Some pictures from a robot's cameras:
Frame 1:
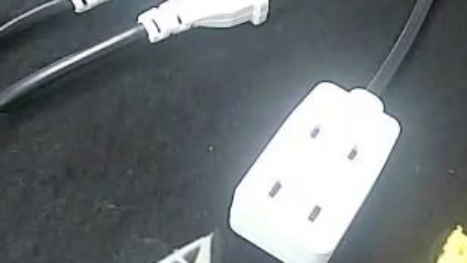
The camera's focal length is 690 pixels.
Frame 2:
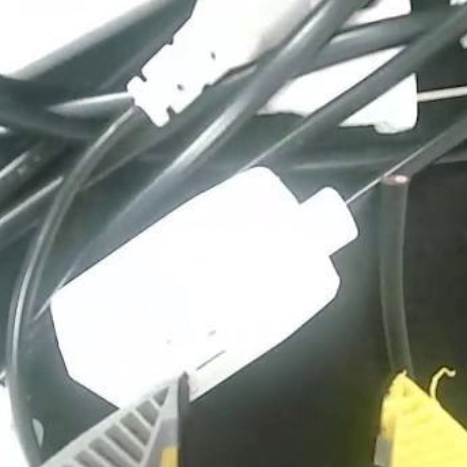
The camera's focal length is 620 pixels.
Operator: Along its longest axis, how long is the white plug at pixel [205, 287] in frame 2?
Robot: approximately 60 mm
